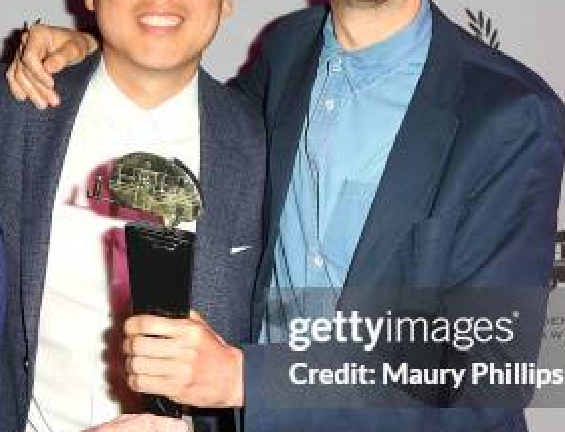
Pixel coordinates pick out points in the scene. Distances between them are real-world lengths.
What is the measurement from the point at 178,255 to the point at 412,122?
77cm

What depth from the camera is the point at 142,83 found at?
101 inches

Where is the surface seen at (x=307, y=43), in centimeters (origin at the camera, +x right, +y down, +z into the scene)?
(6, -43, 277)

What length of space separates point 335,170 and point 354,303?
315mm

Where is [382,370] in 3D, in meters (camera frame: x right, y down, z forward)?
(0.19, 0.30, 2.23)

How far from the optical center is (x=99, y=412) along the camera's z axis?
8.07 ft

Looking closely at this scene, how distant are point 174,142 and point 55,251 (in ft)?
1.25

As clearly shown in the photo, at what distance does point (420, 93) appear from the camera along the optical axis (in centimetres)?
237

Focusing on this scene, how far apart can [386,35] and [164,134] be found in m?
0.55

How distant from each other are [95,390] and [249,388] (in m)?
0.47

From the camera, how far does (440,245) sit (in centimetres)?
228

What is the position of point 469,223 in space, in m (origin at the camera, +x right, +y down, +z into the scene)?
(0.37, 0.01, 2.29)

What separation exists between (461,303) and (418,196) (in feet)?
0.76

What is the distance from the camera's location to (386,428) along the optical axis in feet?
7.25

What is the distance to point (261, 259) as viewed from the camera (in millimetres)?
2534

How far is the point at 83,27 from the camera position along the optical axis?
11.2 ft

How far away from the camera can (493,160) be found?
90.2 inches

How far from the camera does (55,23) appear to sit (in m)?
3.37
